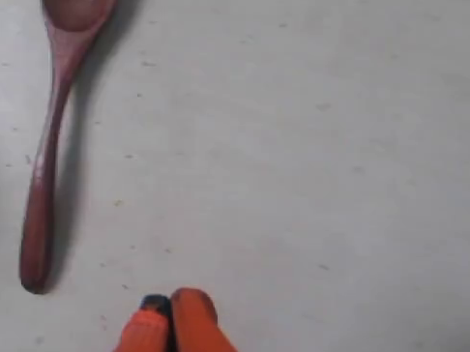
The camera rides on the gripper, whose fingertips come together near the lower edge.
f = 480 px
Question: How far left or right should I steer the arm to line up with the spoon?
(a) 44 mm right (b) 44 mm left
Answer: (b) 44 mm left

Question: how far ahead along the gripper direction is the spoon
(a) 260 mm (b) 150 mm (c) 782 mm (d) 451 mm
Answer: (b) 150 mm

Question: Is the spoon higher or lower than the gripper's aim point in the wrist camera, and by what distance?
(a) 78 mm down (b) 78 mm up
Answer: (b) 78 mm up

